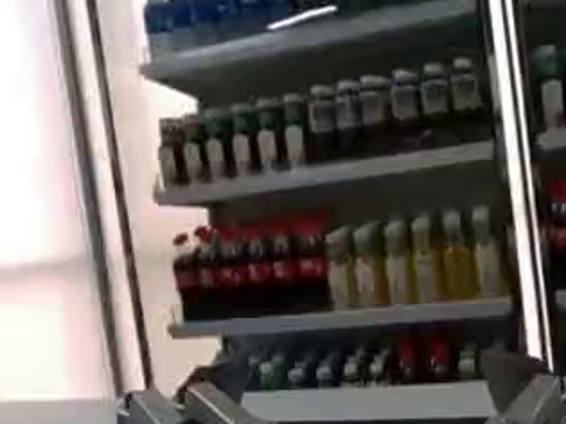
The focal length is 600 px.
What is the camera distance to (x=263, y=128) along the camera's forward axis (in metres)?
1.55

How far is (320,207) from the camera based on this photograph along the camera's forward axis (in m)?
1.77

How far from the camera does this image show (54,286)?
2.55 metres

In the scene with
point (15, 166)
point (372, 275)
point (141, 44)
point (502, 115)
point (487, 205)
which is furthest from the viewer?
point (15, 166)

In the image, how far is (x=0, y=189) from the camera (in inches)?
103.78

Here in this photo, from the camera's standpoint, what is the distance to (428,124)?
141.1 centimetres

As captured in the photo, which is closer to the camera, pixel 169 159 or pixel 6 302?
pixel 169 159

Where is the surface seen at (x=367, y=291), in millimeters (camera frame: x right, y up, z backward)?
(207, -194, -1425)

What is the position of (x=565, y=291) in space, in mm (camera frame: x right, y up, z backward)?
(609, -171, -1215)

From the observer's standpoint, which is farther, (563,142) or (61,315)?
(61,315)

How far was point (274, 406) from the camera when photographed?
673 mm

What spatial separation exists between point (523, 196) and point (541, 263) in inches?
5.66

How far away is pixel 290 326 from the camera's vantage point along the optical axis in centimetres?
147.7

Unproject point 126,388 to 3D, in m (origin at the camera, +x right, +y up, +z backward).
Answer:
(-0.612, -0.704, -2.408)

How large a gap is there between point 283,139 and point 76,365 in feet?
5.05

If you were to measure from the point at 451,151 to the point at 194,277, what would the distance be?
28.87 inches

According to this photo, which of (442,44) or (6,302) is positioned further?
(6,302)

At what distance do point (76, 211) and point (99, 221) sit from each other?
124 millimetres

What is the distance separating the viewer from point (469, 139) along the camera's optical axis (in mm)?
1390

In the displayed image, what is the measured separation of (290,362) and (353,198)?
0.50 m

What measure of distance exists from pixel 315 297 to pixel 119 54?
137.6 cm

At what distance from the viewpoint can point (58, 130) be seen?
8.261 ft

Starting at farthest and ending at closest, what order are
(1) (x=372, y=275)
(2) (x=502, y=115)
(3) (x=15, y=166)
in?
(3) (x=15, y=166)
(1) (x=372, y=275)
(2) (x=502, y=115)
